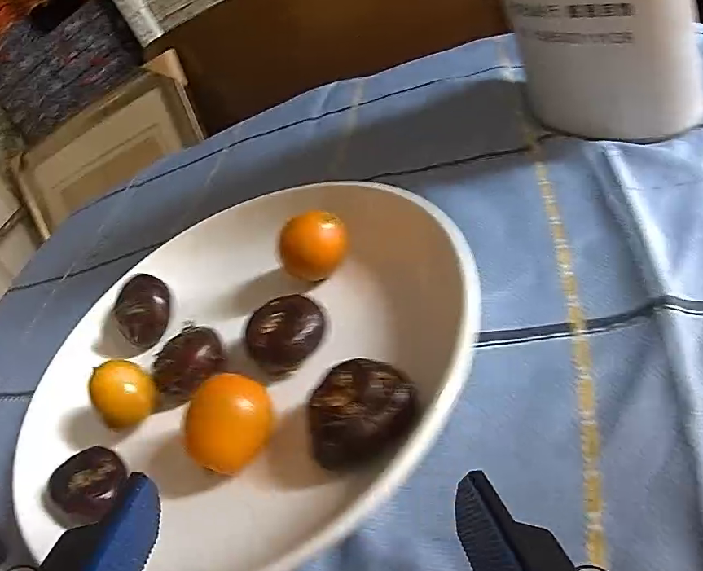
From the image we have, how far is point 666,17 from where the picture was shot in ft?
0.739

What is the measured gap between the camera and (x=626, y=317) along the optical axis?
0.626 feet

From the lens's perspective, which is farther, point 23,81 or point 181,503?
point 23,81

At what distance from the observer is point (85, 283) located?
44.3 cm

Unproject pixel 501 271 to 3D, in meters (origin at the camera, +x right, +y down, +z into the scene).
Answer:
(0.074, -0.008, 0.242)

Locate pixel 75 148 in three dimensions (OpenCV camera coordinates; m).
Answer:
(-0.741, -0.398, 1.193)

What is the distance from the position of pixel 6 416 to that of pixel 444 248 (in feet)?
1.169

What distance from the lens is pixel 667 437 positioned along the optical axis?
0.481 feet

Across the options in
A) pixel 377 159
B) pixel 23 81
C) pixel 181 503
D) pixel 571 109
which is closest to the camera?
pixel 181 503

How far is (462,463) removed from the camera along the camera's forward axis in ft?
0.569

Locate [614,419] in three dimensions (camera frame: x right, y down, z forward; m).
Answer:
(0.098, 0.046, 0.161)

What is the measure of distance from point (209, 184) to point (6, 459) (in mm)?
324

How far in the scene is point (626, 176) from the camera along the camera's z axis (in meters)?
0.251

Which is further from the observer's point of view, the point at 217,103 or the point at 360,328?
the point at 217,103

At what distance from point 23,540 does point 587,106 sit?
0.440 meters

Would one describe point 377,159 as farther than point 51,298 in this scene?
No

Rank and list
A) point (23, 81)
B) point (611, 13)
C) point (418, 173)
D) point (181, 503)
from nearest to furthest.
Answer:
point (181, 503)
point (611, 13)
point (418, 173)
point (23, 81)

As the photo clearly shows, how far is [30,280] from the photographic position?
524mm

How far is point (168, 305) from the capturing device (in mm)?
286

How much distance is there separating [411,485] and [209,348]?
0.395 feet

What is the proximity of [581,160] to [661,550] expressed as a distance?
231mm

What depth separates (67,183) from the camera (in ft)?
4.079

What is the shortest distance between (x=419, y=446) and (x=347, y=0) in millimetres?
1049
